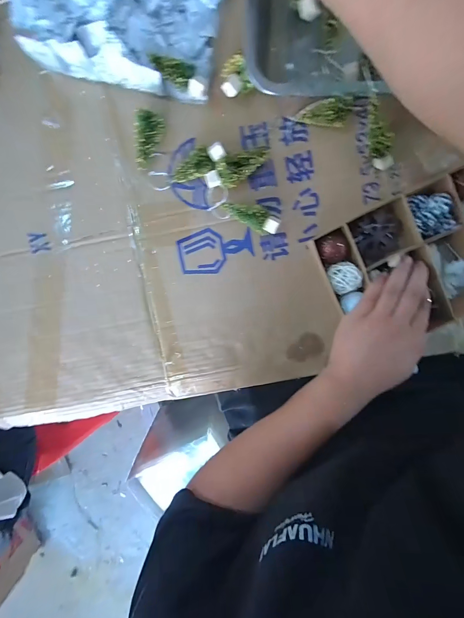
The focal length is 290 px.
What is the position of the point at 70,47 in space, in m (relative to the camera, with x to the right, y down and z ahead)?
(-0.172, -0.280, 0.313)

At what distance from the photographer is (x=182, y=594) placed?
0.23m

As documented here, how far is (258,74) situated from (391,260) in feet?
0.85

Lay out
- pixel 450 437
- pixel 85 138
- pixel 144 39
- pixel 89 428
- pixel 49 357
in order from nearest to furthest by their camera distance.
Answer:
1. pixel 450 437
2. pixel 144 39
3. pixel 85 138
4. pixel 49 357
5. pixel 89 428

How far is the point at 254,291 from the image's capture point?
397 millimetres

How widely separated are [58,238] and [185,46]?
0.915 feet

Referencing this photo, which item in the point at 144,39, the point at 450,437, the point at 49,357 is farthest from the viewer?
the point at 49,357

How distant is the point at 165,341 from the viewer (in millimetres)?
406

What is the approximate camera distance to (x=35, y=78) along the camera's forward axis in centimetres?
35.6

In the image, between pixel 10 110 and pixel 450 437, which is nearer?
pixel 450 437

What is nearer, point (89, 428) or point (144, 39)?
point (144, 39)

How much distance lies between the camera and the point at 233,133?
36.6cm

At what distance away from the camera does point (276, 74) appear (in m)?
0.36

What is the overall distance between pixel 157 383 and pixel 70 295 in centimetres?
17.0

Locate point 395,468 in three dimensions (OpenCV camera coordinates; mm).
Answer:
(137, 133, 245)

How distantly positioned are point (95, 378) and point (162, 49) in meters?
0.42

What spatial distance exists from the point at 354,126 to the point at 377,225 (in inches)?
4.87

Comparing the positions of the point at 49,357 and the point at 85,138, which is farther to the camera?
the point at 49,357

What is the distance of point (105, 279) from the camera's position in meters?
0.39

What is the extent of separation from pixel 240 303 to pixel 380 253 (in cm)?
18.7

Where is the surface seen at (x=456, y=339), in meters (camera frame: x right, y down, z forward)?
(0.306, 0.041, 0.399)

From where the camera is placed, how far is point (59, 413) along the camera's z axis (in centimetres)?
42.3

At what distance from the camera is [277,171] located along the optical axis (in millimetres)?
370
